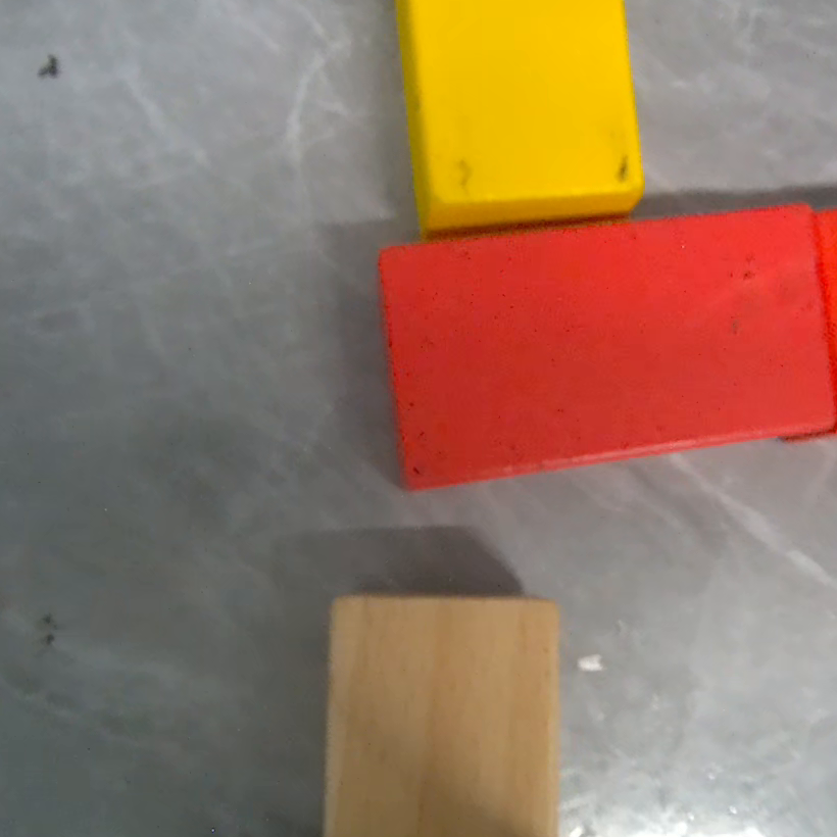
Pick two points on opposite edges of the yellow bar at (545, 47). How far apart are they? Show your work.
True size ~ 3.1 cm
Edges: (402, 63), (626, 39)
Size in the image = sqrt((626 - 402)**2 + (63 - 39)**2) = 225 px
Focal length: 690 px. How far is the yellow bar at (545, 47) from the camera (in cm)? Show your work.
Distance = focal length * true size / size in the image = 690 * 3.1 / 225 = 9.5 cm
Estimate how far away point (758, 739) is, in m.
0.107
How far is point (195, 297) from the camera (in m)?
0.099
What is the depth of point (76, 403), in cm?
9.7
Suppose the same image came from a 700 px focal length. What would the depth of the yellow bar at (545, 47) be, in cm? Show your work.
Distance = focal length * true size / size in the image = 700 * 3.1 / 225 = 9.6 cm
